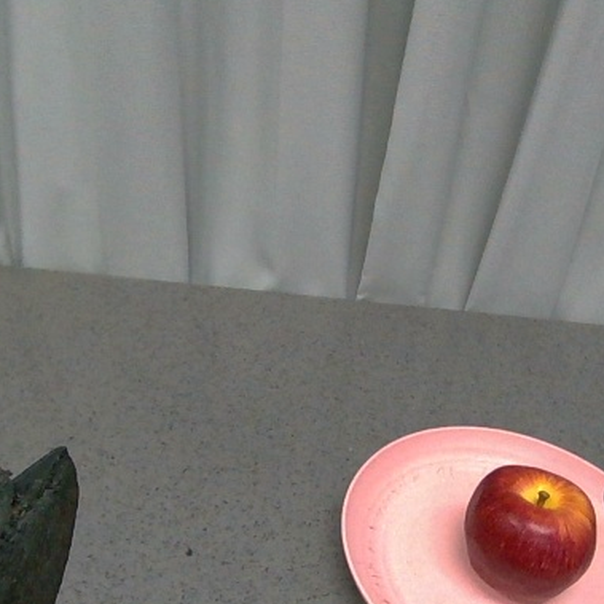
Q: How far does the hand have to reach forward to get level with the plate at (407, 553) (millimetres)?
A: About 230 millimetres
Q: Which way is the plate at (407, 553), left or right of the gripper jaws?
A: Right
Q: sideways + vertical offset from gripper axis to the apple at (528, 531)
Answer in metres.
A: 0.138 metres to the right, then 0.210 metres down
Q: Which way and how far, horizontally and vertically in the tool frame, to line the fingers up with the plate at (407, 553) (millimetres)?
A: 79 millimetres to the right, then 269 millimetres down
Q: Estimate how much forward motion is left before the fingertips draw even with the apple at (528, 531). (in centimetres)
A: About 19.3 centimetres
